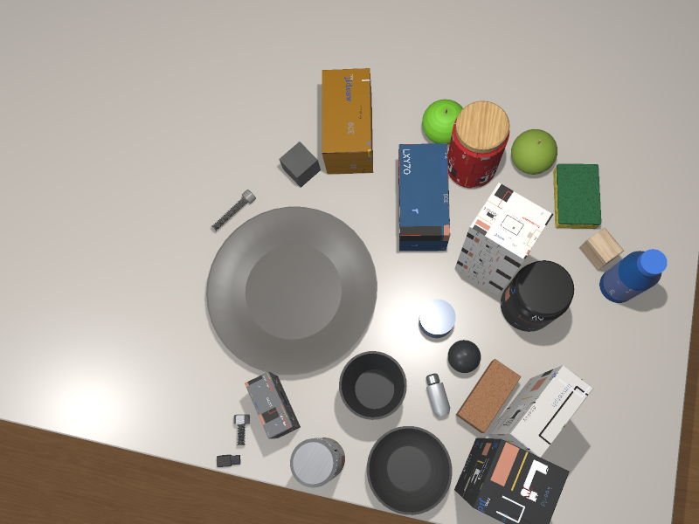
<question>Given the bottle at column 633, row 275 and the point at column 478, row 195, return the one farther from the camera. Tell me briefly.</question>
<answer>I'd go with the point at column 478, row 195.</answer>
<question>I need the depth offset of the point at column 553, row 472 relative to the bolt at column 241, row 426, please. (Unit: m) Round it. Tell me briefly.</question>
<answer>Estimated -0.23 m.</answer>
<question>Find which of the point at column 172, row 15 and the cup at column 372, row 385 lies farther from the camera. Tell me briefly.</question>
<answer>The point at column 172, row 15 is further away.</answer>
